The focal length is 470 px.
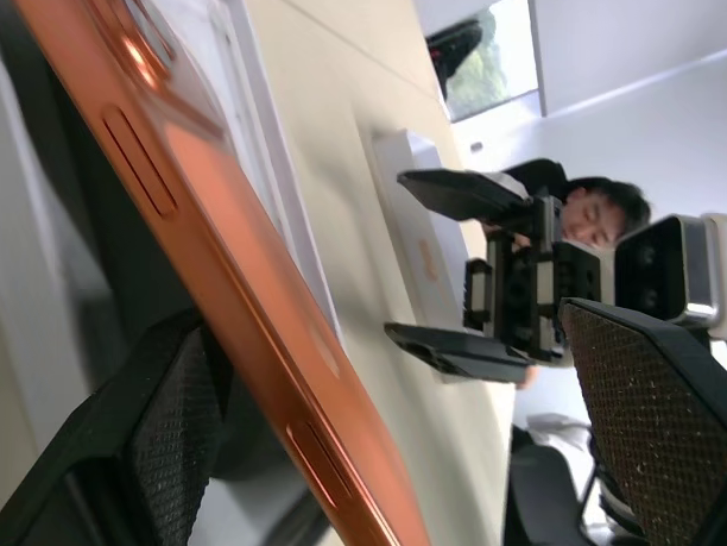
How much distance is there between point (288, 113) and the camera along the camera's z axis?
22.8cm

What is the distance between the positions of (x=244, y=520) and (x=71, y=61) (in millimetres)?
113

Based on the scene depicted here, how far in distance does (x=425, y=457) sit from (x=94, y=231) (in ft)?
0.71

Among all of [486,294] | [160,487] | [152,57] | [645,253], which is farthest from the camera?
[486,294]

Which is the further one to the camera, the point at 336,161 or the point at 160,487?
the point at 336,161

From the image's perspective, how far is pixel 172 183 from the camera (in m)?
0.07

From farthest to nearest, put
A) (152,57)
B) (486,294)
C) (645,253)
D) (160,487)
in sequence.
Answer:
(486,294) → (645,253) → (152,57) → (160,487)

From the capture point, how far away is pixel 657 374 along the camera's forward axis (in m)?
0.07

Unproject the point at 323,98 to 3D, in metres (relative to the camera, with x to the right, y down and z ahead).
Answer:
(-0.024, -0.106, 0.281)

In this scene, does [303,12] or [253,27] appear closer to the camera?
[253,27]

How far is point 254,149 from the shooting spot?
0.631ft

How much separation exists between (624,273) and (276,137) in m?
0.16

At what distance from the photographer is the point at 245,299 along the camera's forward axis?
0.07 metres

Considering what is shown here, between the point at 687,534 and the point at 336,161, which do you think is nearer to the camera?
the point at 687,534

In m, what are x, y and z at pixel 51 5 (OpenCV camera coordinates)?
(-0.047, -0.040, 0.069)

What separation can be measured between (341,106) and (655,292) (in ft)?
0.69

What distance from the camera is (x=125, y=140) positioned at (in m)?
0.07

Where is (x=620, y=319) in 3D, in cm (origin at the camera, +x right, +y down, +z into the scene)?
(4.5, 0.8, 8.1)

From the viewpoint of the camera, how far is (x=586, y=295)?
8.37 inches

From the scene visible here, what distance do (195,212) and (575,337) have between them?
7.8 centimetres

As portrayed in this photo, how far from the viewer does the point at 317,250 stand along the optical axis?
0.710ft

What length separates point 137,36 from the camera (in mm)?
84

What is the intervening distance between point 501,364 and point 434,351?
37mm
